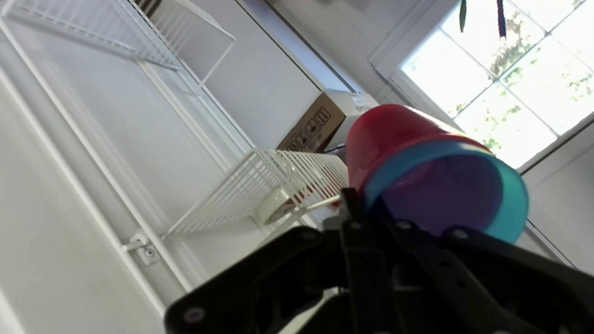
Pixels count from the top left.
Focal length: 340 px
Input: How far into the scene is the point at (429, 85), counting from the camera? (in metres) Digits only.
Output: 1.68
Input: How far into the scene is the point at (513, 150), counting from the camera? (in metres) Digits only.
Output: 1.69
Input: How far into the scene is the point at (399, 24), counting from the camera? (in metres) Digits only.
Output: 1.58
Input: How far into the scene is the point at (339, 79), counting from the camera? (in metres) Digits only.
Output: 1.43
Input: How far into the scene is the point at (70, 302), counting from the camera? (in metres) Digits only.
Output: 0.21
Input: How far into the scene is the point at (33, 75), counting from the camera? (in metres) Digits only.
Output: 0.34
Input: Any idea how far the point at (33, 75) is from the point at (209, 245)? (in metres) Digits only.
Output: 0.25
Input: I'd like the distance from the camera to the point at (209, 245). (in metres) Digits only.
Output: 0.36
